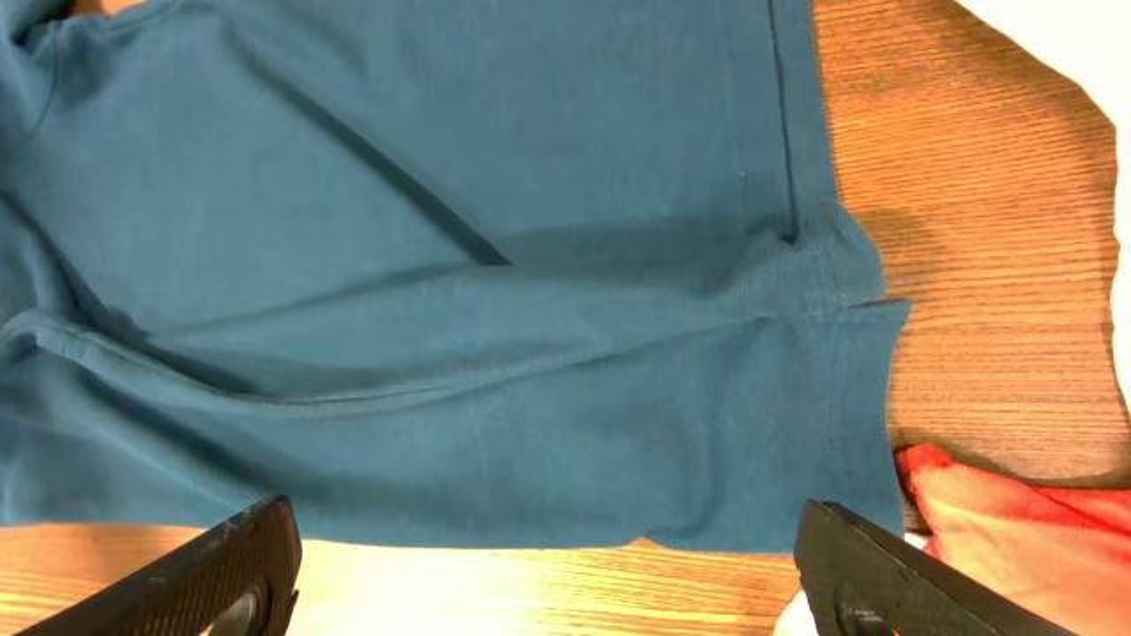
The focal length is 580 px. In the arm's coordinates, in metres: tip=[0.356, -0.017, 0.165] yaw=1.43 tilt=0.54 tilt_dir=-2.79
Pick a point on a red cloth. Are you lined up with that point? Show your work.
Red cloth: at (1034, 539)
Going straight down, the gripper lands at: (668, 409)
Error right in the picture ≈ 0.133 m
Error up in the picture ≈ -0.041 m
Picture right, in the arm's axes = (cos(yaw), sin(yaw)) = (cos(1.43), sin(1.43)) = (0.140, 0.990)
Picture up, in the arm's axes = (-sin(yaw), cos(yaw)) = (-0.990, 0.140)
Move = error right × picture right + error up × picture up = 0.133 × (0.140, 0.990) + (-0.041) × (-0.990, 0.140) = (0.059, 0.126) m
Goal = tip + move = (0.356, -0.017) + (0.059, 0.126) = (0.415, 0.109) m
Distance to move = √(0.059² + 0.126²) = 0.139 m
Lined up (within 0.02 m)? 0.139 ≥ 0.02, so no
